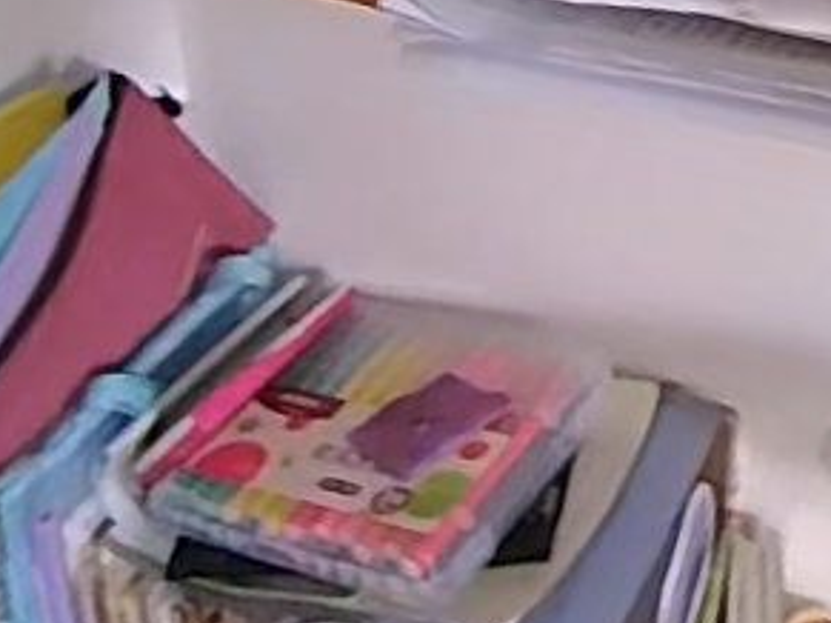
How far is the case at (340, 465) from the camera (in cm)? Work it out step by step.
Endpoints: (158, 407), (516, 522)
Real size ≈ 20.3 cm
Apparent size = √((516 − 158)² + (522 − 407)²) = 376 px
Focal length ≈ 1600 px
Depth = focal length × real size ÷ apparent size = 1600 × 20.3 ÷ 376 = 86.4 cm
